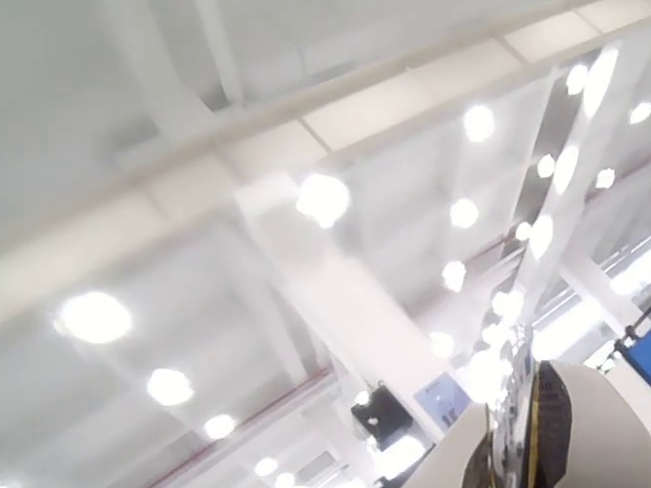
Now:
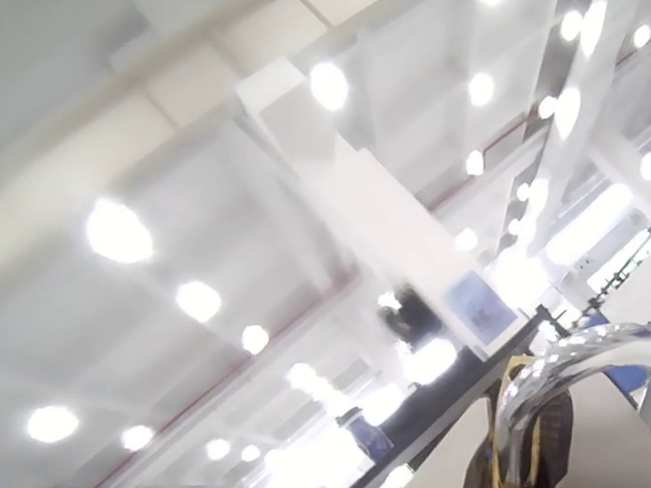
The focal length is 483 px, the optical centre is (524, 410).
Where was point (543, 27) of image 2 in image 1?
[522, 165]
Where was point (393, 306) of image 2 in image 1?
[365, 402]
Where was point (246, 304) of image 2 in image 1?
[216, 393]
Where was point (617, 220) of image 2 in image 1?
[585, 331]
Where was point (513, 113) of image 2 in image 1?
[493, 234]
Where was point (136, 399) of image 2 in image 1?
[86, 483]
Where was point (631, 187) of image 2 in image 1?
[599, 302]
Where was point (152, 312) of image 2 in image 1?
[118, 396]
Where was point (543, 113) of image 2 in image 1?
[520, 236]
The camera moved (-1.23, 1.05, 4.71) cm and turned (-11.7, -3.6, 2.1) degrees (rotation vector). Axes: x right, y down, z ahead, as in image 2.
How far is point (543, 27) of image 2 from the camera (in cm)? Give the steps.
Same point in image 1: (522, 165)
Lens distortion: too large to triangulate
Estimated depth: about 435.2 cm
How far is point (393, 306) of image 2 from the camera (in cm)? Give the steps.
Same point in image 1: (365, 402)
Lens distortion: small
With the camera's turn undone = (365, 402) rotated by (11.7, 3.6, -2.1) degrees = (393, 308)
Disparity in y = 308 - 306 = 2 px, too small to triangulate
Estimated depth: about 441.9 cm
